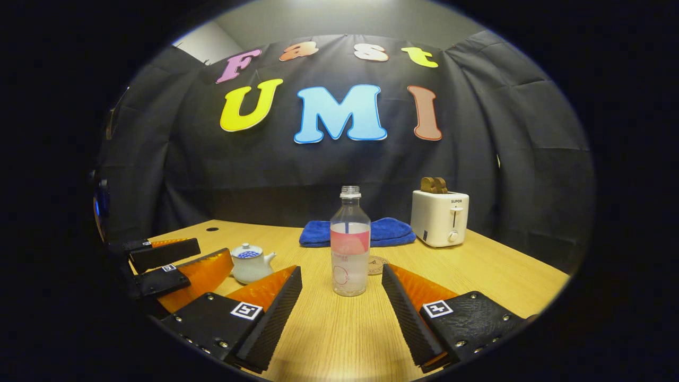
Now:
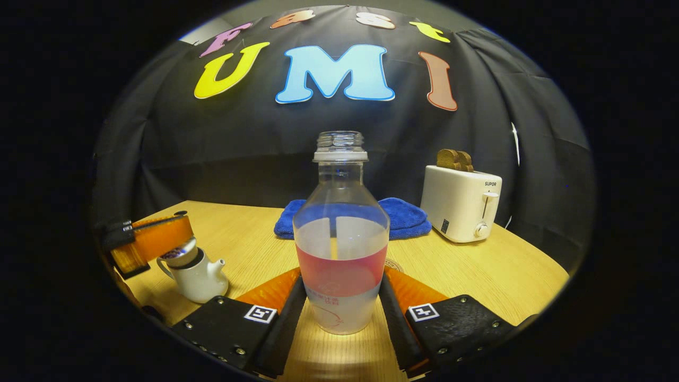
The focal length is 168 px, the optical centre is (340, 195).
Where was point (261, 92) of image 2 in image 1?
[281, 130]
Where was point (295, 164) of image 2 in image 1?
[311, 193]
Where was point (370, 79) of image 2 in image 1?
[367, 121]
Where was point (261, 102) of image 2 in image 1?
[281, 139]
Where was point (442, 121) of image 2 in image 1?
[428, 148]
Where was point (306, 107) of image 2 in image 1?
[318, 147]
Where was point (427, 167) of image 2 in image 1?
[413, 192]
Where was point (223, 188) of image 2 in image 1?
[250, 209]
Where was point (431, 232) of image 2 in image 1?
[415, 240]
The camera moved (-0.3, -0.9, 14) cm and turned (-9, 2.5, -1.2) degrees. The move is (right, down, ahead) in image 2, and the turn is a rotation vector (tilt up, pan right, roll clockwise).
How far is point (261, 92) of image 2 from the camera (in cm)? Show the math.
Match in image 1: (281, 130)
Lens distortion: too large to triangulate
Estimated depth ~ 38.6 cm
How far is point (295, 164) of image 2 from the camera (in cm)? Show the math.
Match in image 1: (311, 193)
Lens distortion: small
With the camera's turn undone = (311, 193) rotated by (9, -2.5, 1.2) degrees = (303, 165)
Disparity in x = 303 - 295 = 8 px, too small to triangulate
Estimated depth ~ 45.9 cm
